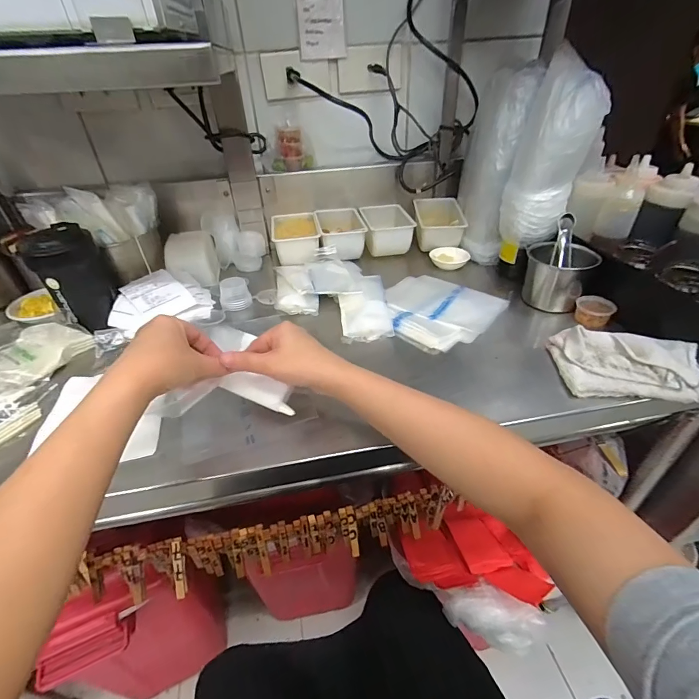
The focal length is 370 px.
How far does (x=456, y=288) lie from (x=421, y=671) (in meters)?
0.547

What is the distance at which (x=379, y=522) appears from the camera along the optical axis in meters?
0.527

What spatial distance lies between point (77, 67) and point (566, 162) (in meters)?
0.590

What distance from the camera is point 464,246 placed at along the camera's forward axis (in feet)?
2.417

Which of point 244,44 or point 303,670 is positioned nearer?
point 303,670

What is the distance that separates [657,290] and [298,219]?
603mm

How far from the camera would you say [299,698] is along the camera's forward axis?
506 millimetres

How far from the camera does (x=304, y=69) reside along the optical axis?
0.672m

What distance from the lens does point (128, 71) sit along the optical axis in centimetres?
35.9

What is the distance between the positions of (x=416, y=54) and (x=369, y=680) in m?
1.003

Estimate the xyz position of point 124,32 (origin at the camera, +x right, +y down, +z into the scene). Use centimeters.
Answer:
(-21.7, -30.4, 36.1)

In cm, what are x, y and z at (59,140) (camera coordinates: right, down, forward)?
(-51.5, -37.1, 66.6)

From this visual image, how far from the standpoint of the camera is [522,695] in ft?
1.914

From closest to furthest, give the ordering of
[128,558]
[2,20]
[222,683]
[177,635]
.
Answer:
[2,20] → [128,558] → [222,683] → [177,635]

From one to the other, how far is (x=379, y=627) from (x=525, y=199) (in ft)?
2.190

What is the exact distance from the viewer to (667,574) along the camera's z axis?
223 mm

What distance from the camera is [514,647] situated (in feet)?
1.683

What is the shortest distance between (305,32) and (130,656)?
1253 millimetres

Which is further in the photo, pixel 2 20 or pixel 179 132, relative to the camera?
pixel 179 132

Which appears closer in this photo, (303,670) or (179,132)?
(303,670)

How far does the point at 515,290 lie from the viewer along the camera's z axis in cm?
67.8

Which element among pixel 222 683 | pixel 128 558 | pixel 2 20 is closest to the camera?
pixel 2 20

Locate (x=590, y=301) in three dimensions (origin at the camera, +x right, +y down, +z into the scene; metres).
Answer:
(0.356, -0.071, 0.553)
